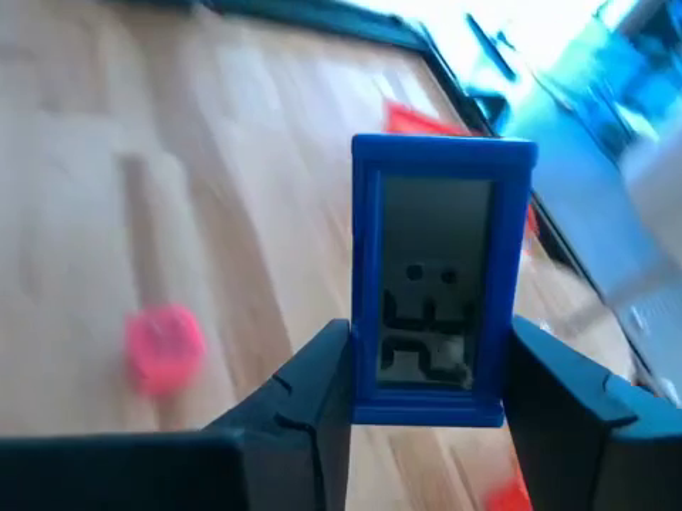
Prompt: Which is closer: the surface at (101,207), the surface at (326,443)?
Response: The surface at (326,443)

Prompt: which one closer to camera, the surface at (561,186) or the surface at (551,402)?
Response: The surface at (551,402)

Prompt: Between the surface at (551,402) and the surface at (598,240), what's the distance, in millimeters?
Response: 2529 mm

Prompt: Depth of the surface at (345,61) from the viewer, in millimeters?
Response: 569 mm

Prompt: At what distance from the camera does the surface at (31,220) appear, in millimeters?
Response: 307 mm

